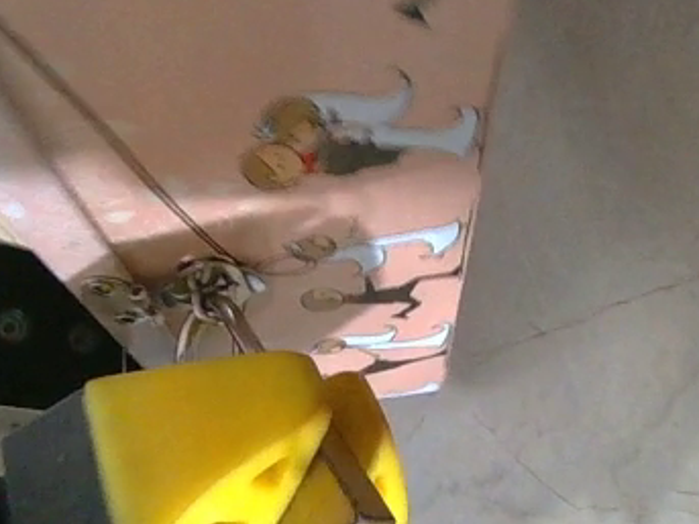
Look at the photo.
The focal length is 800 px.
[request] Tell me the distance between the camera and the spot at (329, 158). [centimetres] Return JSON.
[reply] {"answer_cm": 13.2}
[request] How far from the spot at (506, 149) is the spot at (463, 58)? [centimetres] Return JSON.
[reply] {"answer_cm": 14.1}
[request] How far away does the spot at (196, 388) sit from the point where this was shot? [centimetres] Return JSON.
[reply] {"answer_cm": 12.3}
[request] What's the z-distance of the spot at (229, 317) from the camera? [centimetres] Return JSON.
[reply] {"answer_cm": 16.3}
